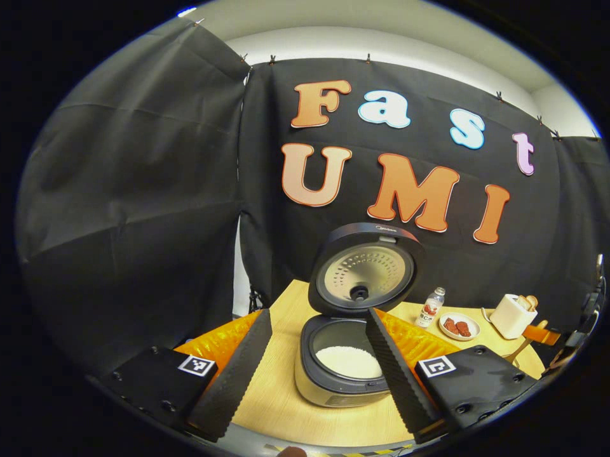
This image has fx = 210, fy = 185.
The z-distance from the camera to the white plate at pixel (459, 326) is 21.5 inches.
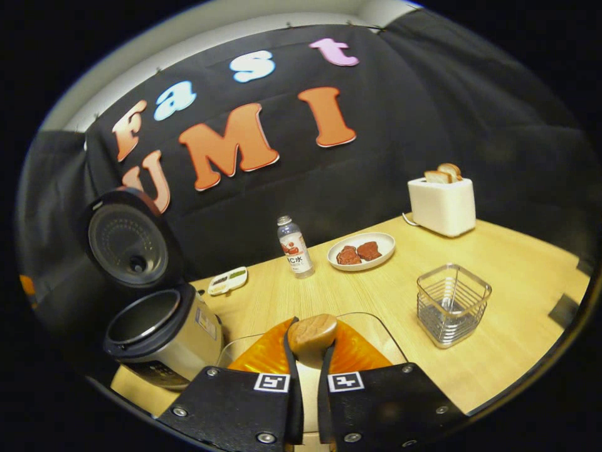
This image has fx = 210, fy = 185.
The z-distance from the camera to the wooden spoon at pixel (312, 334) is 3.7 inches.
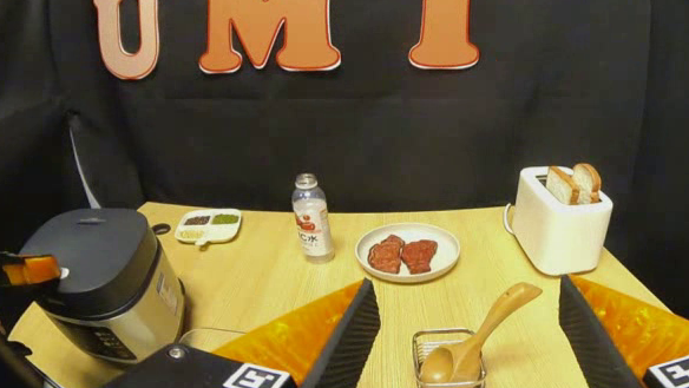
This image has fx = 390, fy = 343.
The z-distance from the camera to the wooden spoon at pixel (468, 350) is 14.3 inches.
